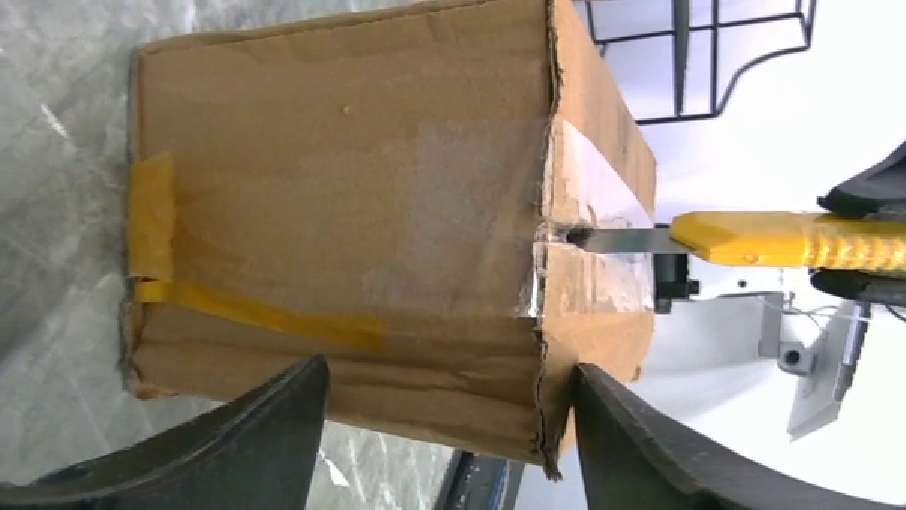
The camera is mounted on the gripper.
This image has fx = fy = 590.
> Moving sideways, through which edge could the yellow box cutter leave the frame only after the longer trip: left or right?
left
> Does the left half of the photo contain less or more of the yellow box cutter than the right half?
less
